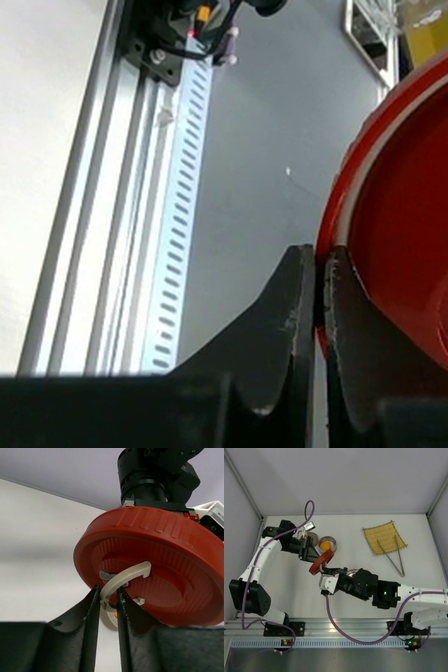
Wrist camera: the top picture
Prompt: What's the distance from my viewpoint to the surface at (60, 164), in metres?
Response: 0.491 metres

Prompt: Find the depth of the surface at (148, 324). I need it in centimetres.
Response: 53.0 centimetres

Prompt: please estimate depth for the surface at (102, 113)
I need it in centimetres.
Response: 53.2 centimetres

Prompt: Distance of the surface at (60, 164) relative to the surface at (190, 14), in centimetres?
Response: 21.4 centimetres

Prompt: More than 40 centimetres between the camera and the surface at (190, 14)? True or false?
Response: True

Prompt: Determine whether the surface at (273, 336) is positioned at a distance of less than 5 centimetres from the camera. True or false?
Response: False

